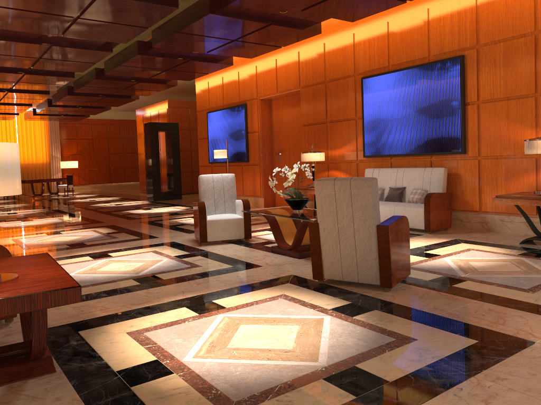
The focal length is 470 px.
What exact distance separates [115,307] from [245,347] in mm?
1416

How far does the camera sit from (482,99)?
6699mm

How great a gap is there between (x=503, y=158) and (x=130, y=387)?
19.4 feet

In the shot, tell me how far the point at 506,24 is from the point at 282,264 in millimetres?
4521

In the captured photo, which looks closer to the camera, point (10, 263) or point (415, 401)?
point (415, 401)

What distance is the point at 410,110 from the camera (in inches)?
301

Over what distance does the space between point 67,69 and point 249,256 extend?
6985 millimetres

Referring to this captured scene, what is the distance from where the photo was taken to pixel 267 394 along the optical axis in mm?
2255

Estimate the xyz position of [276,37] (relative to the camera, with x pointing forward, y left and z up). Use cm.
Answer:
(813, -10, 255)

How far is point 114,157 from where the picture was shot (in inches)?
1005

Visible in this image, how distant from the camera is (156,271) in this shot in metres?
4.95

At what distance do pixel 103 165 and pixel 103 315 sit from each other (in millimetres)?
23068

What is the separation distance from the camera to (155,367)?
8.54 feet

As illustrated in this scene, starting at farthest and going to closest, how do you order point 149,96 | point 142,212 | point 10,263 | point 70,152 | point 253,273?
point 70,152 > point 149,96 > point 142,212 > point 253,273 > point 10,263

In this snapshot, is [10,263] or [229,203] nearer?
[10,263]

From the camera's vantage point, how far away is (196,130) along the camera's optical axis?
17.8m

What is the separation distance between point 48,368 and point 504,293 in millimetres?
3307

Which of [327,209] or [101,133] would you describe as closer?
[327,209]

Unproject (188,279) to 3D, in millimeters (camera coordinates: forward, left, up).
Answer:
(4579, 804, -935)

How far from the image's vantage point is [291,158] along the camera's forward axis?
35.8 feet

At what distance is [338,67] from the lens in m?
8.98

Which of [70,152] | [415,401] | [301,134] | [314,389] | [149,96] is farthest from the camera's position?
[70,152]

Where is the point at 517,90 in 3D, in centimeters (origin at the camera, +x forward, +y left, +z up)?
(630, -332, 125)
